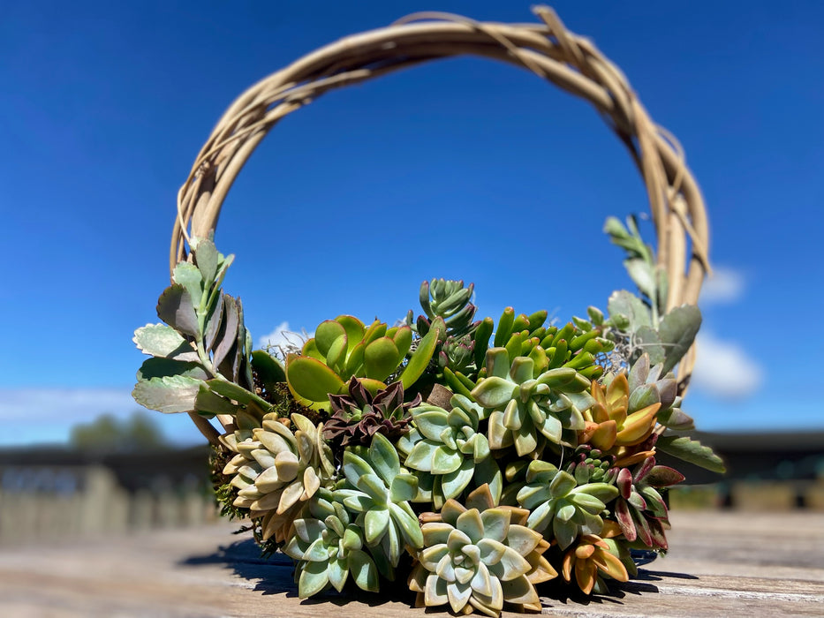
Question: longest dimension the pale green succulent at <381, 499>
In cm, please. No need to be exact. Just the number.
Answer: 6

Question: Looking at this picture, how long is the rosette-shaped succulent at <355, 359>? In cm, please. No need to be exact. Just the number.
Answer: 8

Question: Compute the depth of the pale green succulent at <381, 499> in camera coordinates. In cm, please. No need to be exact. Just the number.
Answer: 34

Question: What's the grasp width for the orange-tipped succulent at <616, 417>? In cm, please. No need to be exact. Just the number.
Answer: 4

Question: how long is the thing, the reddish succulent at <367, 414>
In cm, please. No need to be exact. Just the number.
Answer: 5

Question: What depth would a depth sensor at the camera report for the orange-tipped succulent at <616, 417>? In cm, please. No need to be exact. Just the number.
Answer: 36

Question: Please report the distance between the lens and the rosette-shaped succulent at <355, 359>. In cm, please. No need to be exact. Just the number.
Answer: 37

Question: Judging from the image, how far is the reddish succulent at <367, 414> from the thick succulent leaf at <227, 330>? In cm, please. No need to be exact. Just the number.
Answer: 9

